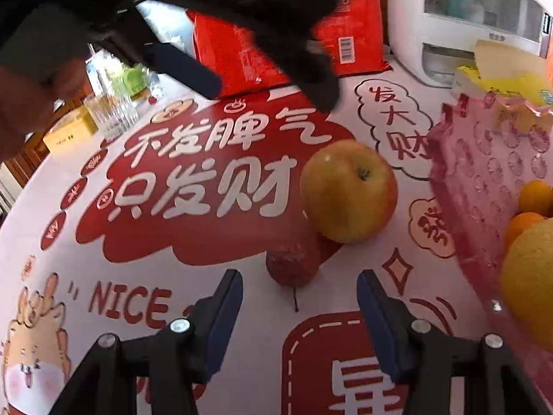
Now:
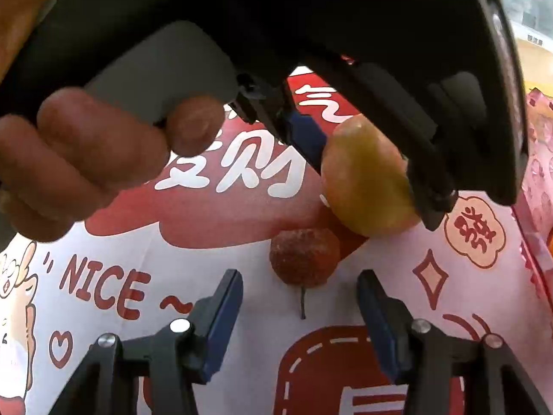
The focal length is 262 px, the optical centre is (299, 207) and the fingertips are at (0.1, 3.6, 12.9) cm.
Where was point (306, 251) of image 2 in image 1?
[294, 259]
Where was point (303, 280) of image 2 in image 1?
[294, 282]
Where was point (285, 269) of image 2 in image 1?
[279, 274]
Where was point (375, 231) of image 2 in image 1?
[350, 237]
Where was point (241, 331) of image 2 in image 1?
[242, 331]
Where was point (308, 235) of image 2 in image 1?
[295, 247]
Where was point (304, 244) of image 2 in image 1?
[293, 254]
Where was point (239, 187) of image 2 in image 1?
[235, 210]
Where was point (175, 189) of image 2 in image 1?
[182, 217]
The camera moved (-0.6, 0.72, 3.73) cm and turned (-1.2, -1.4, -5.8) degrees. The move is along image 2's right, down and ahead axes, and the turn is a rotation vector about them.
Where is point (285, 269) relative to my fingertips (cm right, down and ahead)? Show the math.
In image 1: (279, 274)
Lens distortion: small
Corrected for the turn = (279, 274) rotated by (1.2, 1.4, 5.8) degrees = (279, 266)
Disparity in x = 279 − 285 = -6 px, too small to triangulate
Depth ≈ 11.4 cm
Right of the camera = (x − centre x) × depth / focal length = (285 − 299) × 11.4 / 262 = -0.6 cm
Down from the camera = (y − centre y) × depth / focal length = (269 − 207) × 11.4 / 262 = 2.7 cm
Offset = (right, down, depth) − fingertips = (-0.6, 2.7, 11.4) − (0.1, 3.6, 12.9) = (-0.7, -0.9, -1.5) cm
Would closing now pinch that exact spot? maybe
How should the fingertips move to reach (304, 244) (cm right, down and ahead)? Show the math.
In image 1: (293, 254)
Lens distortion: too large to triangulate
Depth ≈ 11.1 cm
Right of the camera = (x − centre x) × depth / focal length = (304 − 299) × 11.1 / 262 = 0.2 cm
Down from the camera = (y − centre y) × depth / focal length = (244 − 207) × 11.1 / 262 = 1.6 cm
Offset = (right, down, depth) − fingertips = (0.2, 1.6, 11.1) − (0.1, 3.6, 12.9) = (0.1, -2.0, -1.8) cm
Would closing now pinch that exact spot? no
